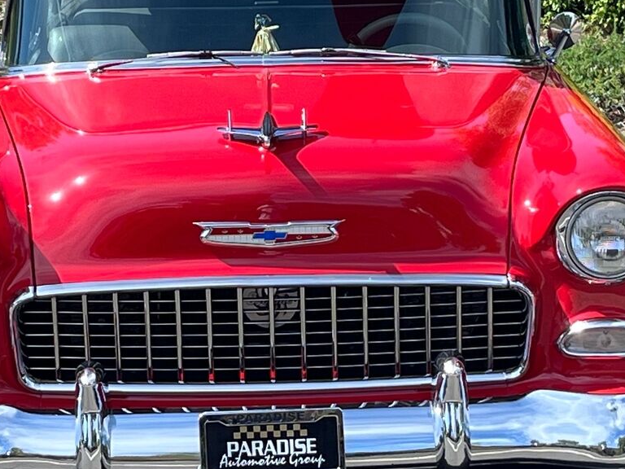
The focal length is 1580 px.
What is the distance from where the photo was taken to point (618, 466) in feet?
13.9

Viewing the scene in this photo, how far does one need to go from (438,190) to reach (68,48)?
5.37 ft

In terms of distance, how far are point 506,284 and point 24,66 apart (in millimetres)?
1947

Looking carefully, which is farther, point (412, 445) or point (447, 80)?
point (447, 80)

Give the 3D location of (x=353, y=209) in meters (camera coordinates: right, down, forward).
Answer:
(0.11, -0.07, 4.15)

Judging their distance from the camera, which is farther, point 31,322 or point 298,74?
point 298,74

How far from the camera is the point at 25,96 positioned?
489 cm

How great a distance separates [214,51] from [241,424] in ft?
5.09

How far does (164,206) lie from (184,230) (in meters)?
0.08

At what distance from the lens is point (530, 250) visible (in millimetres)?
4207

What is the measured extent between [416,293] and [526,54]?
1488 millimetres

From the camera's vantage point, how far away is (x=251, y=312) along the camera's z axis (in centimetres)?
418

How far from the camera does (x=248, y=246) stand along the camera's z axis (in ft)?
13.5

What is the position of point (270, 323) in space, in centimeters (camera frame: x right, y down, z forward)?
(-11, 24, 418)

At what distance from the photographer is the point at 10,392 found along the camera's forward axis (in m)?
4.19

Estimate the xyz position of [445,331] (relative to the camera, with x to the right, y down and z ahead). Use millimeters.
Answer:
(353, 259, 4235)

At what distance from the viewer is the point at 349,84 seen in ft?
15.9

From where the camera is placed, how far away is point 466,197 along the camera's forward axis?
13.9 ft

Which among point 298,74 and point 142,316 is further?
point 298,74

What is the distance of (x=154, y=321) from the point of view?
4.16m

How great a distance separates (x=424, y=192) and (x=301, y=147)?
14.3 inches
